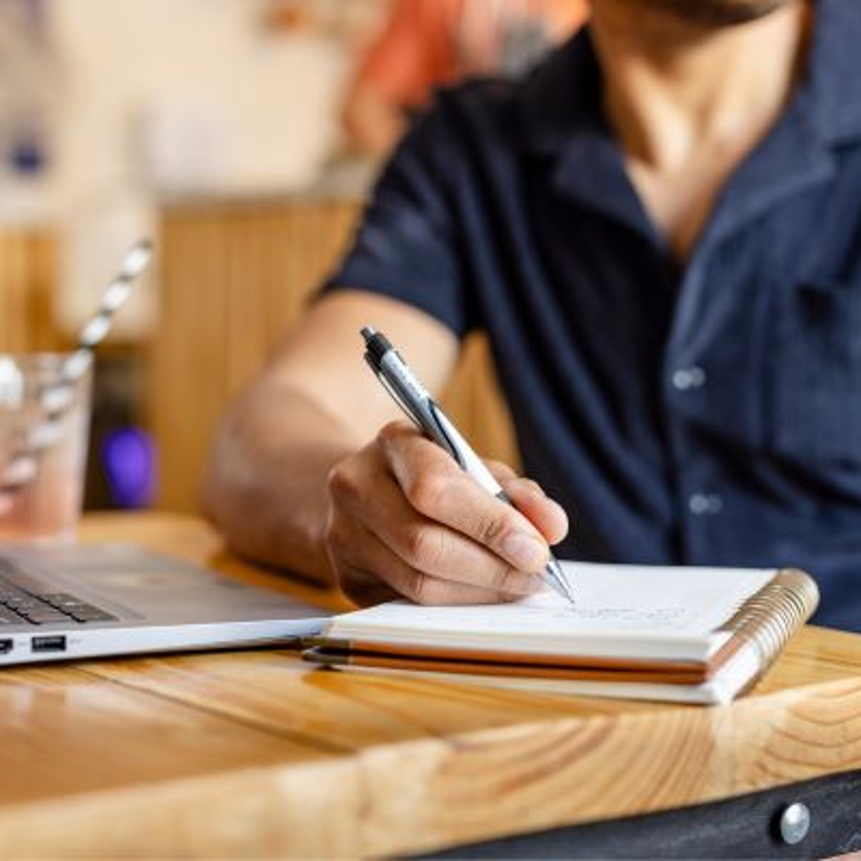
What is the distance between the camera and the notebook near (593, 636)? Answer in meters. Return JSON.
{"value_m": 0.943}

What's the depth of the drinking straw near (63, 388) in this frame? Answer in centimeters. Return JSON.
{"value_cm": 149.5}

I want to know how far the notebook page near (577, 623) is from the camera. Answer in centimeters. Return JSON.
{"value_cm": 97.4}

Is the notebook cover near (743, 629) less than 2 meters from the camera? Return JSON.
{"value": true}

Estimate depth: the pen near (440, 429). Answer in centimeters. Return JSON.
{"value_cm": 106.5}

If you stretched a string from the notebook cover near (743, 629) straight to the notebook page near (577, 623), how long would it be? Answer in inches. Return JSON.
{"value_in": 2.5}

